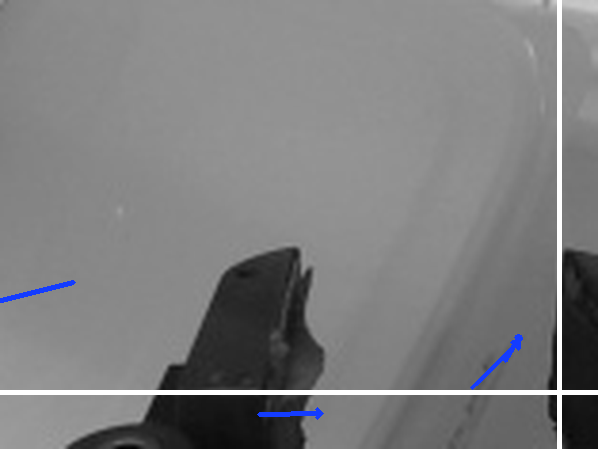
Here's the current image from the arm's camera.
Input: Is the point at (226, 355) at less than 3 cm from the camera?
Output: No
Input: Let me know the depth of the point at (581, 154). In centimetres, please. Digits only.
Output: 21.0
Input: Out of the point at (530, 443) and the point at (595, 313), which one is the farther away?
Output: point at (530, 443)
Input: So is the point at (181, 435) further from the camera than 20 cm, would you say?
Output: No
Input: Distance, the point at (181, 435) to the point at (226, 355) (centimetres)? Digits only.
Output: 1.0
